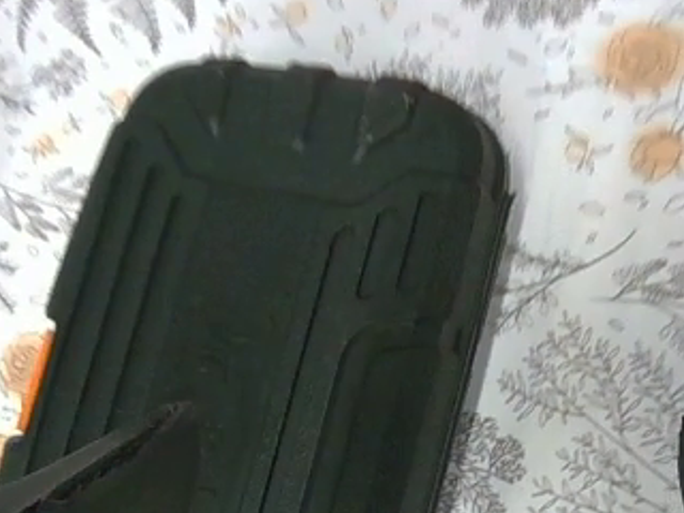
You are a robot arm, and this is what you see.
In terms of depth, which comes first from the camera: the point at (321, 381) or the point at (496, 78)?
Answer: the point at (321, 381)
What's the depth of the point at (152, 135) in this frame? No need to be exact.
Answer: about 297 mm
Which is closer to where the photo was taken from, the point at (612, 201) or the point at (112, 65)?
Answer: the point at (612, 201)
Can you tell how far the point at (511, 405) is from the camera? No need to be exact.
Answer: about 297 mm
At what distance from the camera does the point at (50, 304) appear? No need to be exact.
Answer: about 298 mm
